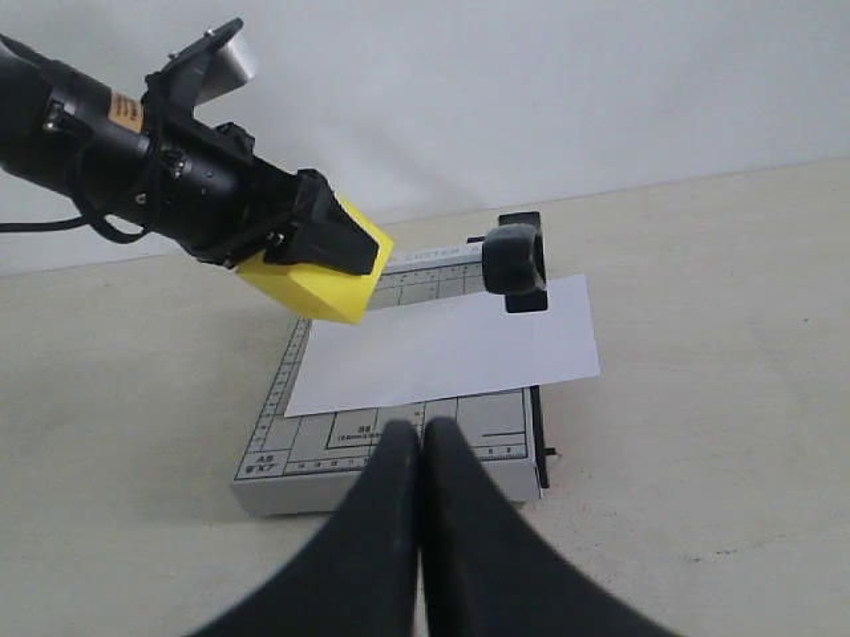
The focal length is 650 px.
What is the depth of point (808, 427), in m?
0.376
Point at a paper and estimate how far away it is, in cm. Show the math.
Position in the image: (458, 345)
Endpoints: (298, 374), (591, 324)
Span in pixels = √((591 - 298)² + (374 - 324)²) = 297 px
Actual span ≈ 20.4 cm
Depth = focal length × actual span / span in pixels = 650 × 20.4 / 297 = 44.6 cm
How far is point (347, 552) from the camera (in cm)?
7.5
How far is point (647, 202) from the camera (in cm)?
62.6
